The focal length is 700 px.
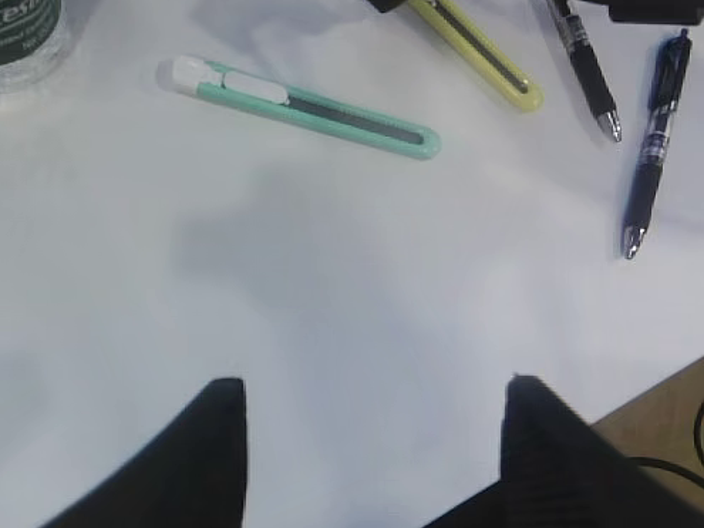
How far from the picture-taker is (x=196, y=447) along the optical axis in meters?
0.09

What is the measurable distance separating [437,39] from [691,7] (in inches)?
5.40

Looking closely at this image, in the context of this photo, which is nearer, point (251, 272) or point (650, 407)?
point (251, 272)

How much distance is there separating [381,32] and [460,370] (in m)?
0.17

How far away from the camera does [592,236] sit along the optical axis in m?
0.35

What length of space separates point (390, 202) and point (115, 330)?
133mm

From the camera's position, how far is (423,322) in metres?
0.32

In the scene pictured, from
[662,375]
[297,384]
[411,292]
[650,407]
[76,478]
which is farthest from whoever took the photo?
[650,407]

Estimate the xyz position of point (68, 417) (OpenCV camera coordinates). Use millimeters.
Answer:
(-107, 58, 272)

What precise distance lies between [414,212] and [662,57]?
0.594 ft

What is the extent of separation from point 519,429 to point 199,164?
0.23 metres

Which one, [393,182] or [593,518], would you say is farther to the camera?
[393,182]

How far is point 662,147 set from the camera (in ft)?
1.20

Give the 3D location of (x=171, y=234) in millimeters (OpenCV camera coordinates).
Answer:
(-76, -13, 298)

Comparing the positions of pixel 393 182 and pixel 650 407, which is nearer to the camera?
pixel 393 182

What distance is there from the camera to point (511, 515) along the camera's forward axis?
115 millimetres

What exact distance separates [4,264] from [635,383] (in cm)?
28.6

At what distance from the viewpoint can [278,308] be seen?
0.30 m

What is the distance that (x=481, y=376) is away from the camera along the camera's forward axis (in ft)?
1.05

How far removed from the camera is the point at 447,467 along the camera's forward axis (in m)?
0.31

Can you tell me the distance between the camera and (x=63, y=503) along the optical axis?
26.5 cm

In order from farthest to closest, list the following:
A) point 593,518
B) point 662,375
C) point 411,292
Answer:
point 662,375
point 411,292
point 593,518

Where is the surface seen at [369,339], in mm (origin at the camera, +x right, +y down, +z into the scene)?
(8, 33, 310)
